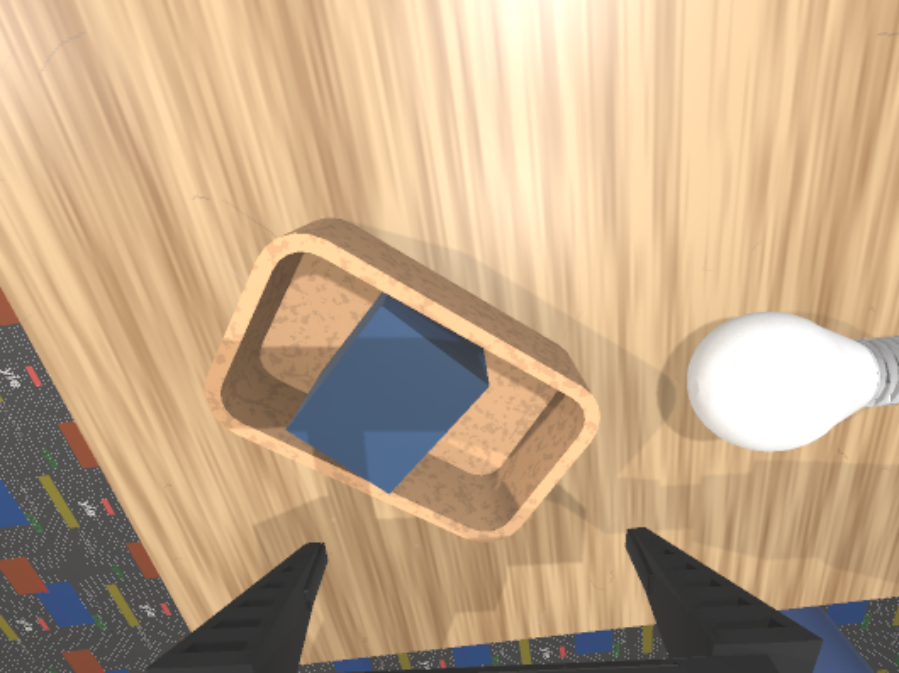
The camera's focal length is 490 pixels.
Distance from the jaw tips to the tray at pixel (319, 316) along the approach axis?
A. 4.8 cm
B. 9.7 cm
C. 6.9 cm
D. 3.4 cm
C. 6.9 cm
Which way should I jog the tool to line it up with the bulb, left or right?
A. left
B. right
B. right
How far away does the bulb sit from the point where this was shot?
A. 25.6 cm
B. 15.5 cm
B. 15.5 cm
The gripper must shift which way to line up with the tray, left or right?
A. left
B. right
A. left
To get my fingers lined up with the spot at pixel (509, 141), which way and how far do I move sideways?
right by 1.3 cm
